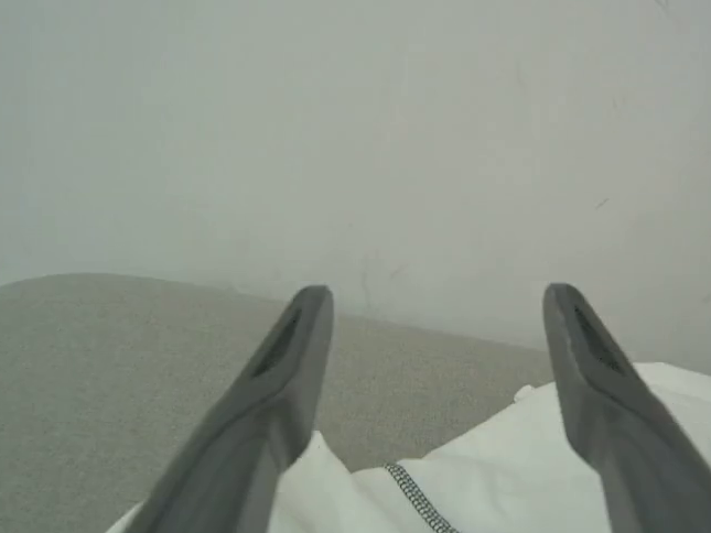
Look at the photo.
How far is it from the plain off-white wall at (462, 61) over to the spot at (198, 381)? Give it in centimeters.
Approx. 35.9 cm.
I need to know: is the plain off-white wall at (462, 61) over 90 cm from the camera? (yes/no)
No.
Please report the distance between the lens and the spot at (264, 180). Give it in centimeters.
Approx. 59.3 cm.
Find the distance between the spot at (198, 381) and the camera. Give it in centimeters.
Approx. 38.3 cm.
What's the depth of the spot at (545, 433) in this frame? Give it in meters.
Approx. 0.336 m.
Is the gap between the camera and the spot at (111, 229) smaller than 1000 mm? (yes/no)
Yes.
